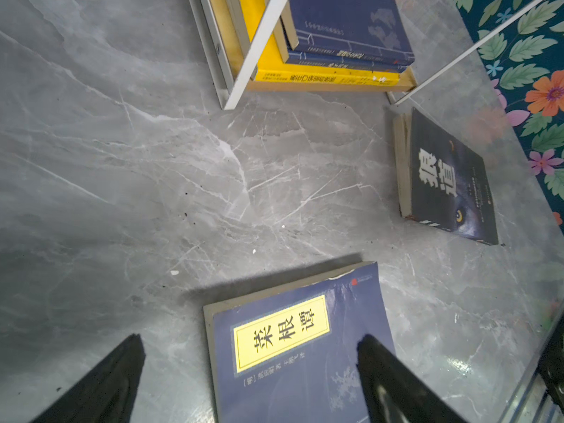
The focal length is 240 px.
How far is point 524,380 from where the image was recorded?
384 mm

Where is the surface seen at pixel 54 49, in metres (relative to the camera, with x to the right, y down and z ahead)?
(-0.174, -0.116, 0.162)

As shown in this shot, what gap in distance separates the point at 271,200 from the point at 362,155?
15.4 cm

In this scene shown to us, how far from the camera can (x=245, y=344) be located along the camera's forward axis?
0.169 metres

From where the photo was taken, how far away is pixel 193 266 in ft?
0.587

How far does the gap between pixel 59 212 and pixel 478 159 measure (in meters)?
0.589

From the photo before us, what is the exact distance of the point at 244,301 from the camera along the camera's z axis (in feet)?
0.574

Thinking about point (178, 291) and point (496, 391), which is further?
point (496, 391)

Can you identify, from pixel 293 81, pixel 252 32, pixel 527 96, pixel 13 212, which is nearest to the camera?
pixel 13 212

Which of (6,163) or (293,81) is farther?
(293,81)

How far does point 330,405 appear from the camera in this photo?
20.3 centimetres

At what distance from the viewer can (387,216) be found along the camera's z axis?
314 millimetres

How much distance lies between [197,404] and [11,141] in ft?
0.688

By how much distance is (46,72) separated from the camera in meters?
0.156

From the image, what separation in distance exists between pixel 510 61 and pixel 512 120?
133 millimetres

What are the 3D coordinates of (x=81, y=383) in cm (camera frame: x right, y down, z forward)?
(-5.9, 4.7, 6.3)

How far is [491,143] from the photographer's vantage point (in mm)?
555
